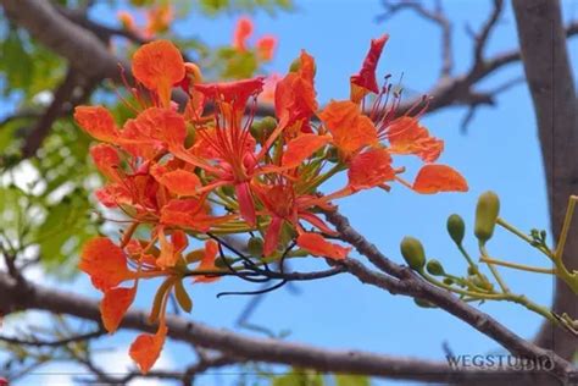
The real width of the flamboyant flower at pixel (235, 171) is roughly 18.2 centimeters.
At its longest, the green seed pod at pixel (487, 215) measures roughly 2.8 centimeters.
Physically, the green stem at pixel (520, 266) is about 3.8 centimeters in length.
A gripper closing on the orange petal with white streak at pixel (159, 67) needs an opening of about 2.7 centimeters.
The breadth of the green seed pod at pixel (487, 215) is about 1.1 centimeters.
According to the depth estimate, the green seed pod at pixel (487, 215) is 84.7 centimeters from the camera.
